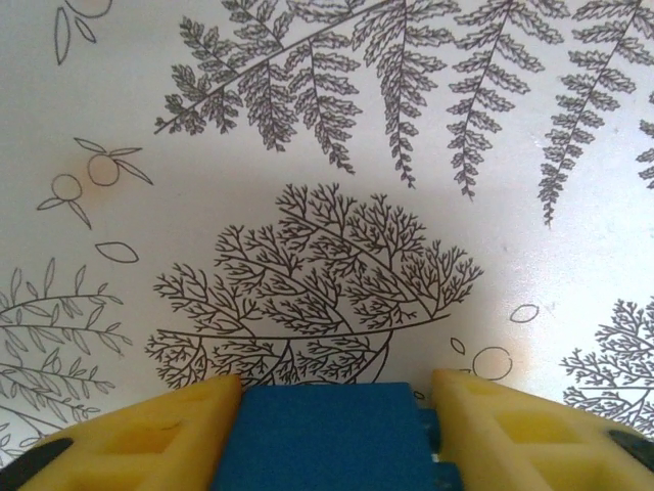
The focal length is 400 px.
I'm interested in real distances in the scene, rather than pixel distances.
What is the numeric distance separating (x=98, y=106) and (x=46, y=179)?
0.77 inches

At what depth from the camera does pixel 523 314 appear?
0.088m

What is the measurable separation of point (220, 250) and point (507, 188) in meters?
0.062

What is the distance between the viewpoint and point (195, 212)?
84mm

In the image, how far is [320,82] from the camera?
7.8 centimetres

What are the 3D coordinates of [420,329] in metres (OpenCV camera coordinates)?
(0.020, 0.019, 0.090)

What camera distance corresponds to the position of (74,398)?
94 mm

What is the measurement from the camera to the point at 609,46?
0.076 m

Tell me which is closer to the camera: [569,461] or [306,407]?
[569,461]

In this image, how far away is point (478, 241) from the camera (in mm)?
85

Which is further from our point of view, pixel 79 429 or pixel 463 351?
pixel 463 351

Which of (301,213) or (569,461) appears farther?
(301,213)

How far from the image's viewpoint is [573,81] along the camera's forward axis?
0.078m

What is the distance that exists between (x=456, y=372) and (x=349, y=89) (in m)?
0.065

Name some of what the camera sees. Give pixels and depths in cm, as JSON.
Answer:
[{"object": "blue brick", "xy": [322, 435], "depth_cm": 7.8}]

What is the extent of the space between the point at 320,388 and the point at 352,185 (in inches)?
1.84

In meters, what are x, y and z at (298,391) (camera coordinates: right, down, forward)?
(-0.007, 0.033, 0.092)

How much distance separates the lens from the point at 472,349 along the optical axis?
0.090 m
